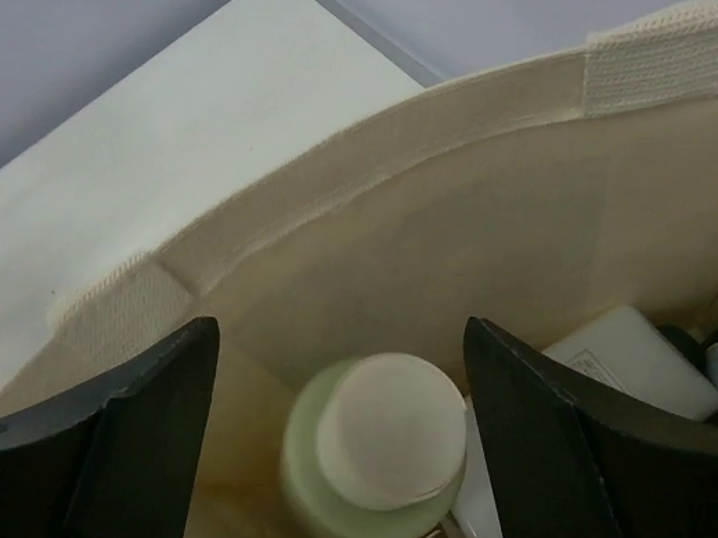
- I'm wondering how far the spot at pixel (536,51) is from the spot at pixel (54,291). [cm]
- 54.7 cm
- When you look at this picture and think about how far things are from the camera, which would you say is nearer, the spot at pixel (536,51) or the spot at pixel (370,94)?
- The spot at pixel (536,51)
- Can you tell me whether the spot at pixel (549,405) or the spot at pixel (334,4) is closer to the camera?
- The spot at pixel (549,405)
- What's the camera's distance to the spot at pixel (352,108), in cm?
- 59.2 cm
